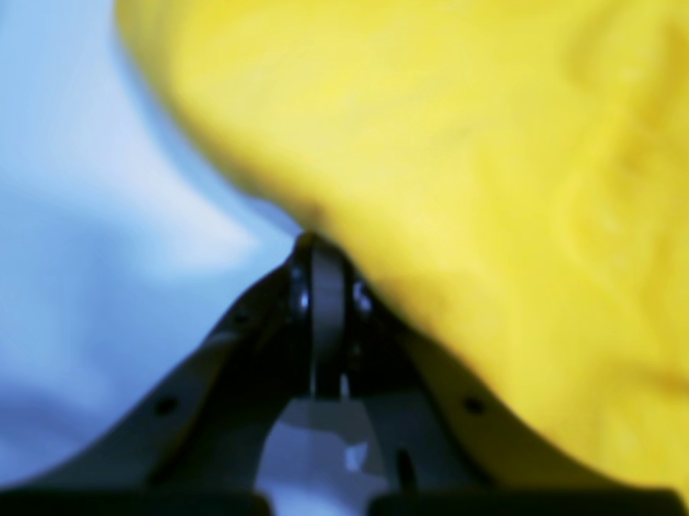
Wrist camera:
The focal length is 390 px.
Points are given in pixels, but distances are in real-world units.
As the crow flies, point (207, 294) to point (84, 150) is 7 centimetres.
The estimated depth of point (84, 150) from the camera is 13 centimetres.
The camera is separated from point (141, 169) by 13 centimetres.
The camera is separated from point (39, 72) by 13 centimetres.
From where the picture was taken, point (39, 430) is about 15 centimetres away.
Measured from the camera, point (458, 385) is 7 centimetres away.
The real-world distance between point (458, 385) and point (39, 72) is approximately 16 centimetres.
